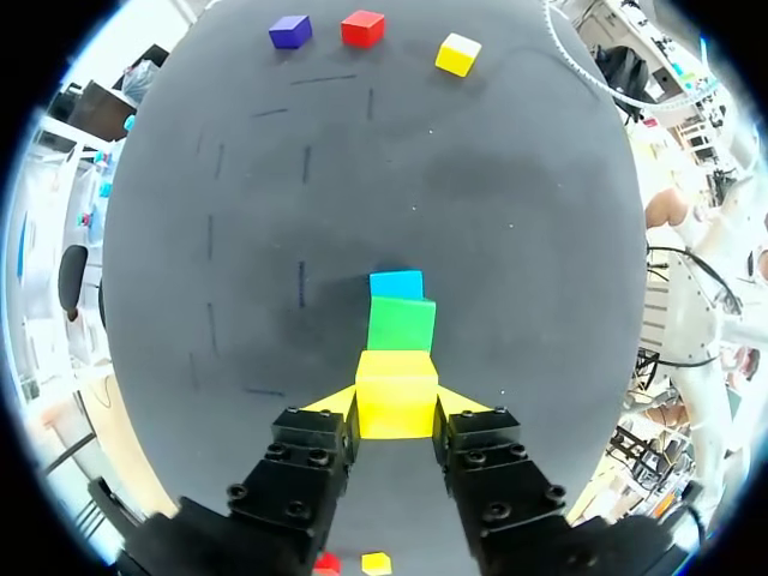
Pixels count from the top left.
* **the green cube near [401, 324]_width:** 3.0 cm
* **estimated depth of the yellow cube near [396, 383]:** 9.3 cm
